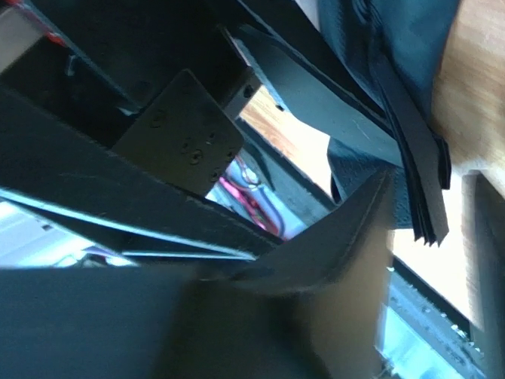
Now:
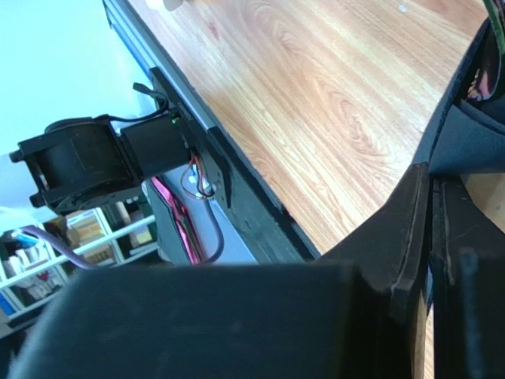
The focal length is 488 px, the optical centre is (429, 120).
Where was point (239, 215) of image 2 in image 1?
[283, 195]
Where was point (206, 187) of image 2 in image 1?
[254, 177]
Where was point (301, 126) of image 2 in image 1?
hidden
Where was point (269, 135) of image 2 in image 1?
[267, 110]
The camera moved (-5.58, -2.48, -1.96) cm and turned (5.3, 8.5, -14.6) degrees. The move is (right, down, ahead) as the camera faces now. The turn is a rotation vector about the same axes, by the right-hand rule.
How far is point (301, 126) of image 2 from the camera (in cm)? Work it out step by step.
Match in image 1: hidden, so can't triangulate
Depth by eye ≈ 32.5 cm
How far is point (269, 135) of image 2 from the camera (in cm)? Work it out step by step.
Match in image 1: (267, 110)
Lens distortion: small
Corrected for the turn = (267, 110) rotated by (-5.3, -8.5, 14.6) degrees = (185, 103)
Disparity in x = 185 − 269 = -84 px
Pixels from centre = 185 − 429 = -244 px
Depth = (focal length × move right − pixels from centre × move ahead) ÷ disparity = (488 × (-5.58) − (-244) × (-1.96)) ÷ (-84) = (-2723.04 − 478.24) ÷ (-84) = -3201.28 ÷ (-84) = 38.1 cm
